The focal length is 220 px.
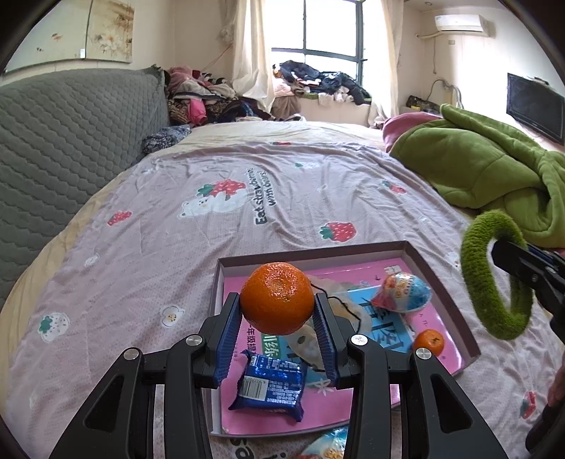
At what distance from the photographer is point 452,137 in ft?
1.516

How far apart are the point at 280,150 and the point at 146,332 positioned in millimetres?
687

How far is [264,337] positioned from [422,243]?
337mm

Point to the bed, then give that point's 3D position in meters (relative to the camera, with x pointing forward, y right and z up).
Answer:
[212, 247], at (0.347, -0.110, -0.009)

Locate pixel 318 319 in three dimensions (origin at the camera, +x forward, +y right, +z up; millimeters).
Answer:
(102, 20, -38)

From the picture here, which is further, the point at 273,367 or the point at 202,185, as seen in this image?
the point at 202,185

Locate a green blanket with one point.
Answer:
[477, 170]

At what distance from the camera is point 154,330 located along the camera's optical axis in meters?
0.221

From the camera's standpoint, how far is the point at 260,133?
41.54 inches

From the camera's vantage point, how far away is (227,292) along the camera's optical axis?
27.9cm

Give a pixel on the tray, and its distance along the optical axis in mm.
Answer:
[438,297], 241 mm

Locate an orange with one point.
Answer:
(277, 298)

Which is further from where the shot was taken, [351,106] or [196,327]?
[351,106]

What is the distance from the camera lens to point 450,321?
21.0cm

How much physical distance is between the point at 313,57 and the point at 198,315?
352.9 centimetres

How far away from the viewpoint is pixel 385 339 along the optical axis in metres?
0.218

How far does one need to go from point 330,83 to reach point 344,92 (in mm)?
216

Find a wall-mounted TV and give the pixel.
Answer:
(535, 106)

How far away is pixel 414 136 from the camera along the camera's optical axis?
0.592 m

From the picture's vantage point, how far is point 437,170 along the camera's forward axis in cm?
55.2

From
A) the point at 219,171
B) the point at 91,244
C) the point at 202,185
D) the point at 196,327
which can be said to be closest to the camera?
the point at 196,327

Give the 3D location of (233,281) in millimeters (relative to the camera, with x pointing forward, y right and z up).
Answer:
(295, -63, -55)
